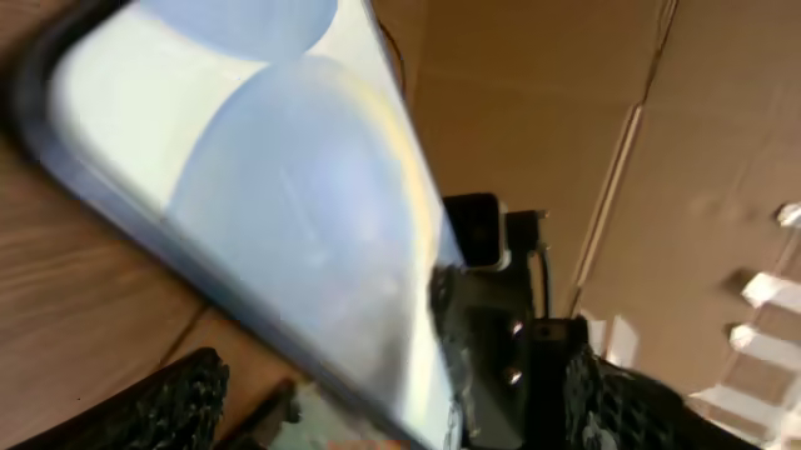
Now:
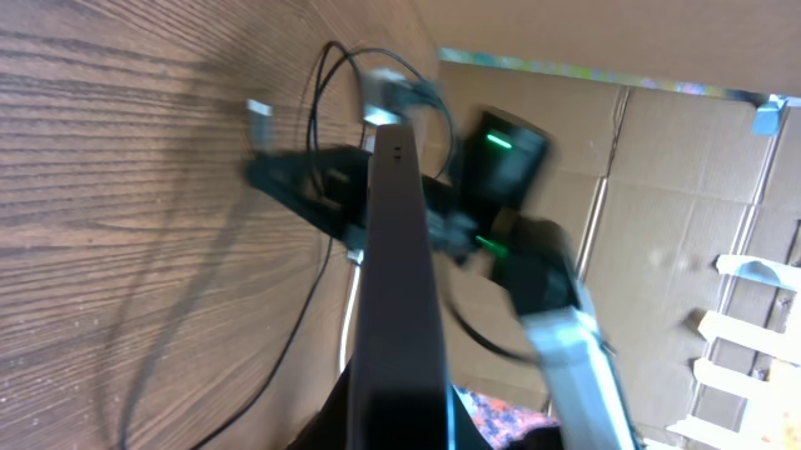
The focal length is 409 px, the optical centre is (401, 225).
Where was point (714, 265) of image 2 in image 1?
[775, 217]
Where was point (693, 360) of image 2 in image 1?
[732, 327]
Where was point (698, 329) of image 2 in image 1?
[743, 293]
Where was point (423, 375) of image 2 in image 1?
on the gripper
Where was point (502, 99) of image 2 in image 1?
[512, 6]
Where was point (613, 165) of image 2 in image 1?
[652, 88]
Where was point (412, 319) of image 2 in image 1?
on the gripper
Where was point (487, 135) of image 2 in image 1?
moved
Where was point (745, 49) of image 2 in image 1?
out of view
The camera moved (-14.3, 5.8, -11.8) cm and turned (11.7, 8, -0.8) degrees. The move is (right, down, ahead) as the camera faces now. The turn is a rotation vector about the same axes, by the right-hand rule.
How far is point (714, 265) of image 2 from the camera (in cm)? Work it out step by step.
In image 1: (775, 217)
Lens distortion: small
Corrected for the turn = (775, 217) rotated by (-11.7, -8, 0.8) degrees = (686, 302)
Disparity in y = 302 - 265 = 37 px
Pixels from centre = 302 - 225 = 77 px
Depth = (focal length × move down - pixels from centre × move ahead) / disparity = (409 × 5.8 - 77 × (-11.8)) / 37 = (2372.2 - (-908.6)) / 37 = 3280.8 / 37 = 88.7 cm
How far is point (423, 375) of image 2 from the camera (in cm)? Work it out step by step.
In image 1: it moves with the camera, so can't triangulate
Estimated depth ≈ 6.3 cm
